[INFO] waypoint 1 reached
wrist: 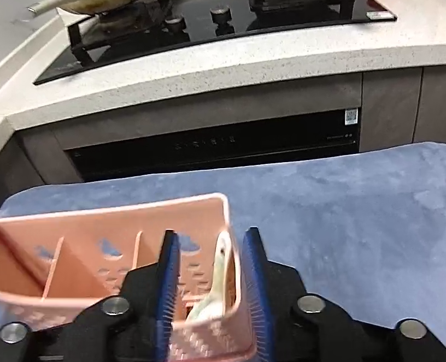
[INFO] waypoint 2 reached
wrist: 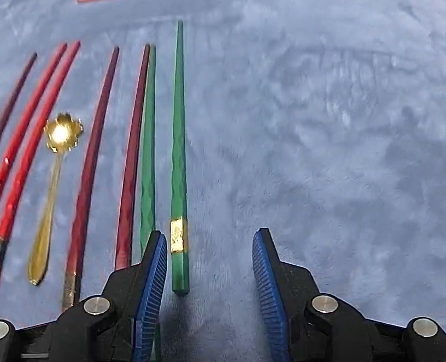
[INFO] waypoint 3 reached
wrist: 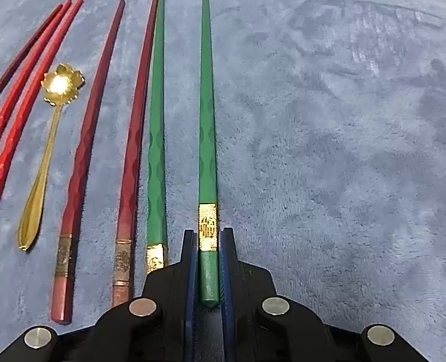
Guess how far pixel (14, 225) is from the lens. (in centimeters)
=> 14.9
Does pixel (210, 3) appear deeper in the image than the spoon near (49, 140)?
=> Yes.
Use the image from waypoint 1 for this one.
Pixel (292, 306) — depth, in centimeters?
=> 8.0
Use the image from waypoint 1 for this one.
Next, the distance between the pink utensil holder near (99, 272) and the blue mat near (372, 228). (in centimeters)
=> 25.7
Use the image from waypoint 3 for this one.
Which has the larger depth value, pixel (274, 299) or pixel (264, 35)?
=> pixel (264, 35)
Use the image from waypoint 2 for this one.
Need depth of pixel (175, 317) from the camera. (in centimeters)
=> 15.1
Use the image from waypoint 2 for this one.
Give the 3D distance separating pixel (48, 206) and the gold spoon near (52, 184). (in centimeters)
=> 1.7
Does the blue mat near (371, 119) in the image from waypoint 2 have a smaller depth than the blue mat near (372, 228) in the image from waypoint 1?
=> Yes.
